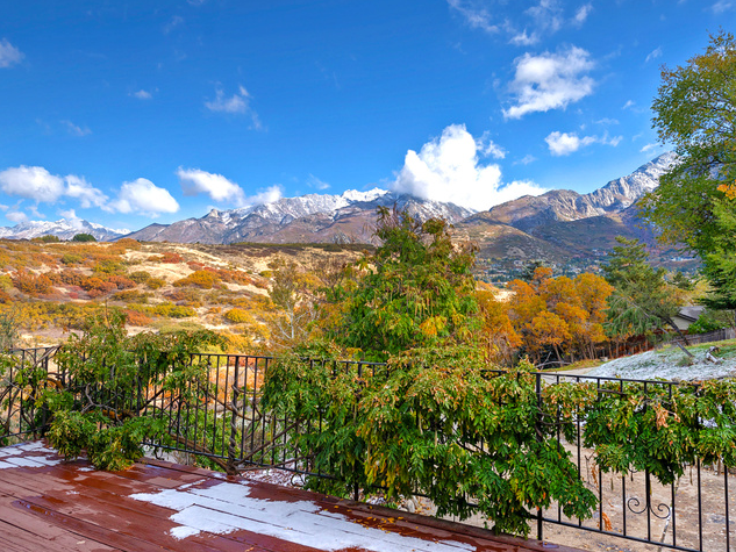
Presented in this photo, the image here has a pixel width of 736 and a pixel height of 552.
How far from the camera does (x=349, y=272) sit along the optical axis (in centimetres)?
811

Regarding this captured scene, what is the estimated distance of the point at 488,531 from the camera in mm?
3215

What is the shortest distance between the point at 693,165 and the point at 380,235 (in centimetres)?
1433

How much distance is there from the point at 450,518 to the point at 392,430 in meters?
1.39

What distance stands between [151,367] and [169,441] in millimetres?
858

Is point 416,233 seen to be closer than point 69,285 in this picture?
Yes

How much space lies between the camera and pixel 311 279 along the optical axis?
15188 mm

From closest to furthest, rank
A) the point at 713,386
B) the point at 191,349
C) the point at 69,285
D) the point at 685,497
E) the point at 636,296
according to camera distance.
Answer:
the point at 713,386 → the point at 191,349 → the point at 685,497 → the point at 636,296 → the point at 69,285

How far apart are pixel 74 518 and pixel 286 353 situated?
1953mm

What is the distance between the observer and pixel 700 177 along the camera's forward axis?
50.6ft

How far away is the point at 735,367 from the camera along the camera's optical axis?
1202cm

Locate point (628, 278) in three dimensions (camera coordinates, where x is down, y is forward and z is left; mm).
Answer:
(189, 29937, -18188)

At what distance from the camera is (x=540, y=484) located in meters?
2.93

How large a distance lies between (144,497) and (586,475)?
23.1 feet

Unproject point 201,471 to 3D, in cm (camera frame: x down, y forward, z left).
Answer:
(194, 463, 161)

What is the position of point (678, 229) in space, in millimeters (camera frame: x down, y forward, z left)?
(-1751, 16234, -11846)

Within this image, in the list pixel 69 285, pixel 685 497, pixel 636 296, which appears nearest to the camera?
pixel 685 497

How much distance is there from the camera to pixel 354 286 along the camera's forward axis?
312 inches

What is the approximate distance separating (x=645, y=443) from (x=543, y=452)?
0.65 metres

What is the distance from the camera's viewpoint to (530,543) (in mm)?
3020

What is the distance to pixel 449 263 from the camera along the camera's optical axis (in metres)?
7.94

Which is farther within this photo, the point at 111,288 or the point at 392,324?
the point at 111,288

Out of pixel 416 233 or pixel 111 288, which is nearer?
pixel 416 233
